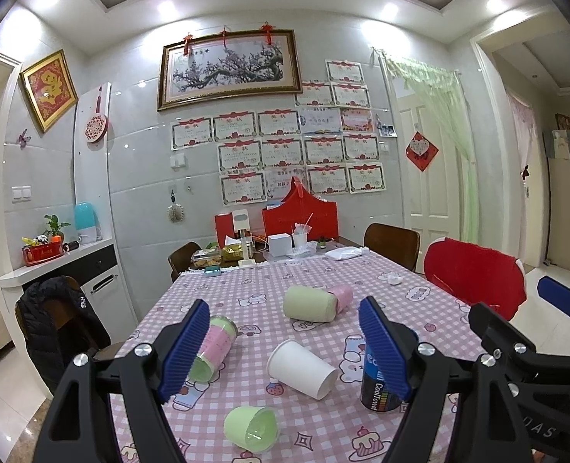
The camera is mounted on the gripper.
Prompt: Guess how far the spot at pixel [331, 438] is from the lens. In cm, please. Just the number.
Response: 20.5

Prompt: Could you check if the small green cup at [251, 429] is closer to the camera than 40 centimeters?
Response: yes

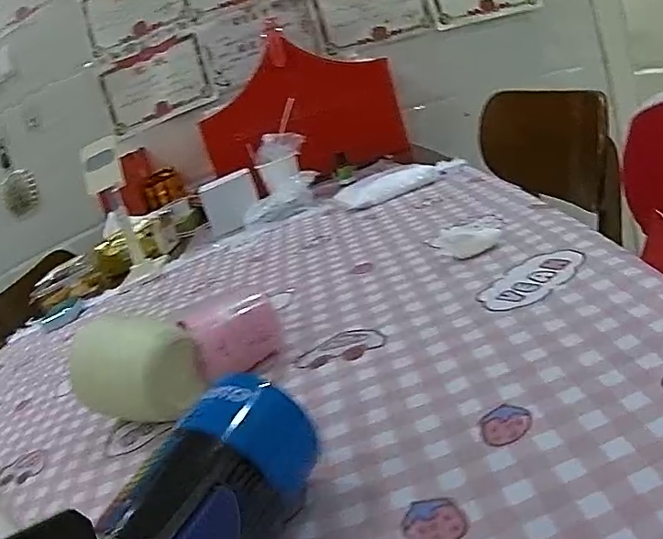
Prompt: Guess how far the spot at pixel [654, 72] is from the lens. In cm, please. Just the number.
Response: 195.5

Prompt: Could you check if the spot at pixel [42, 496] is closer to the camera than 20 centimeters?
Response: no

